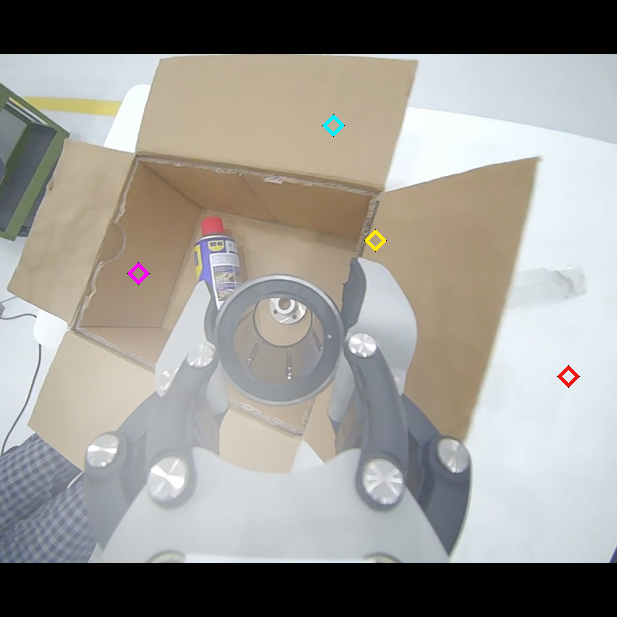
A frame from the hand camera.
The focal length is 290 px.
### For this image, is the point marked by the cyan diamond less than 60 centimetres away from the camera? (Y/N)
Y

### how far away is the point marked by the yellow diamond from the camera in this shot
approximately 24.5 centimetres

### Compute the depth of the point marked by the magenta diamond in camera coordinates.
approximately 38.0 centimetres

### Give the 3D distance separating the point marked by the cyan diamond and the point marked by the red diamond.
approximately 40.3 centimetres

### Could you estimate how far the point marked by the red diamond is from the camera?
approximately 35.2 centimetres

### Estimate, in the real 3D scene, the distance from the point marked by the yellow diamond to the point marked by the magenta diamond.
approximately 32.8 centimetres

